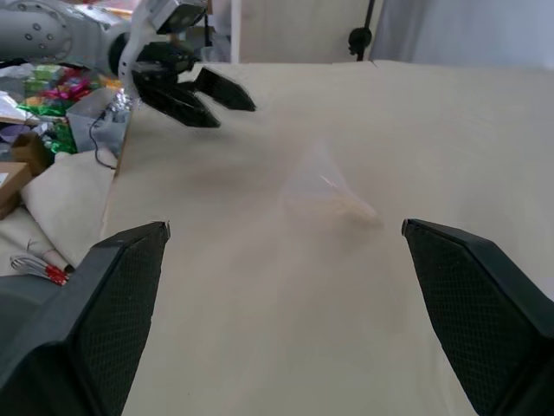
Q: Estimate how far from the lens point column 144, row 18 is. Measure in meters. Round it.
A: In camera coordinates, point column 144, row 18 has a depth of 0.30 m.
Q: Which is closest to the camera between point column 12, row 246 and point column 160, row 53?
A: In this photo, of point column 12, row 246 and point column 160, row 53, the one closer to the camera is point column 160, row 53.
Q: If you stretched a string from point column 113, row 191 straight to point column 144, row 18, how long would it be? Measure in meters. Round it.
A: Measured point to point, point column 113, row 191 and point column 144, row 18 are 0.15 m apart.
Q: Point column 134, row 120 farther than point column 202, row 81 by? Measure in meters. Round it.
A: Depth-wise, point column 134, row 120 exceeds point column 202, row 81 by 0.06 m.
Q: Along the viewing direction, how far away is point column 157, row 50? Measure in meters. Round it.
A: In this image, the depth of point column 157, row 50 is roughly 0.31 m.
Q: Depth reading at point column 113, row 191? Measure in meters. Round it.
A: The z-distance from the camera to point column 113, row 191 is 0.30 m.
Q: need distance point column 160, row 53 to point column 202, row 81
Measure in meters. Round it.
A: The actual distance between point column 160, row 53 and point column 202, row 81 is close to 0.05 m.
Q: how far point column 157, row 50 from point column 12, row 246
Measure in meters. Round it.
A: distance from point column 157, row 50 to point column 12, row 246 is roughly 0.71 m
